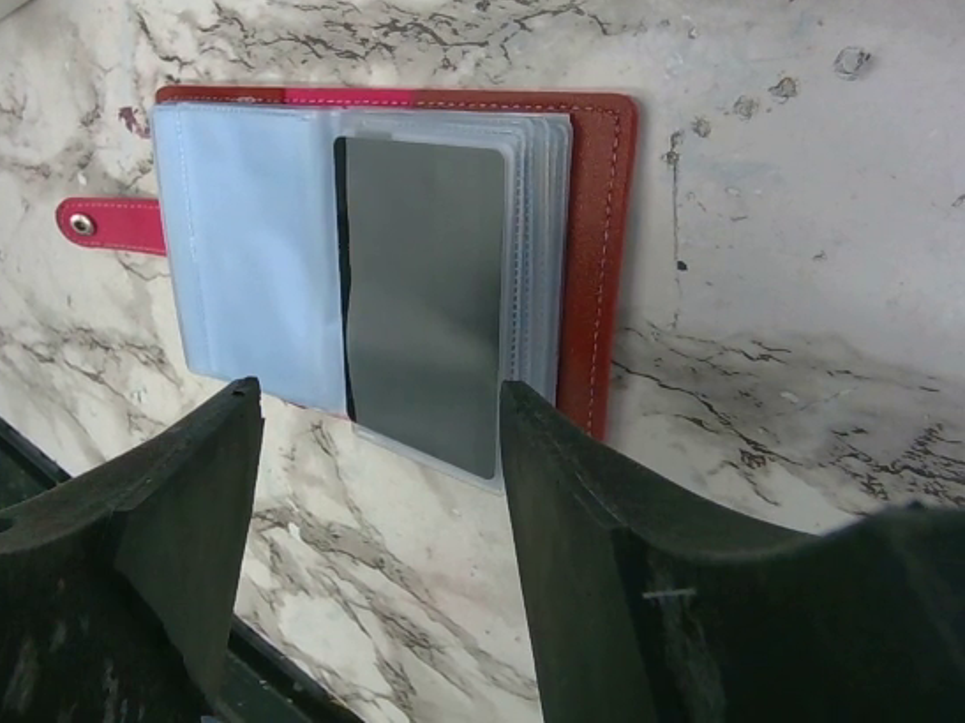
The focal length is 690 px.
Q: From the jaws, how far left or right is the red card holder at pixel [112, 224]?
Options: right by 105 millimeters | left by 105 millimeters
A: left by 105 millimeters
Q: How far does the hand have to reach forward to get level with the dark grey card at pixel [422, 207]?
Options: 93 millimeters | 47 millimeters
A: 47 millimeters
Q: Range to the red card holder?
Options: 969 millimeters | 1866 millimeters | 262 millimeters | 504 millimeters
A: 262 millimeters
